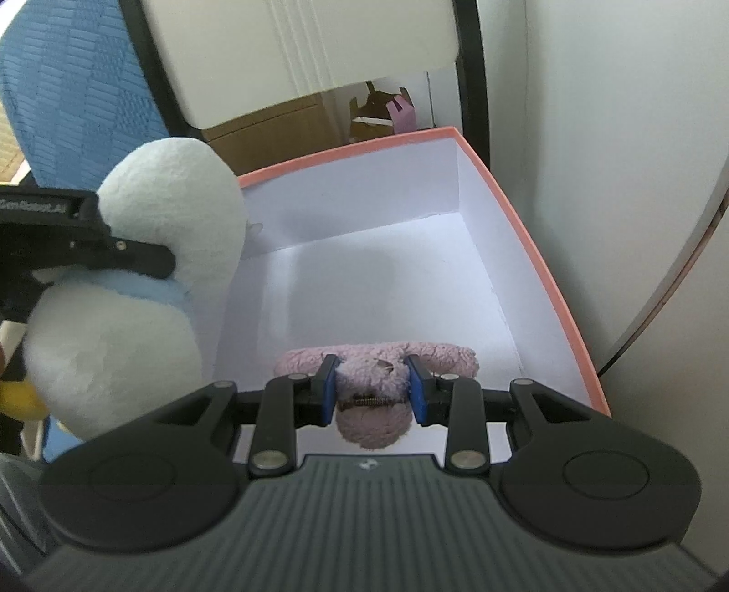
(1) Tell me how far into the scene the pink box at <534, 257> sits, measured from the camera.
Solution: Approximately 17.8 centimeters
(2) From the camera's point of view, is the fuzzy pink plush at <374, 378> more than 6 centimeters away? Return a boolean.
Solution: True
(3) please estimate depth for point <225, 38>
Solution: Approximately 23.2 centimeters
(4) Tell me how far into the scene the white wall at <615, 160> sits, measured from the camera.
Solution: Approximately 20.9 centimeters
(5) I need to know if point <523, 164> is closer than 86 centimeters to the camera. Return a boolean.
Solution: True
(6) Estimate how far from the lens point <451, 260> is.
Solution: Approximately 32.6 centimeters
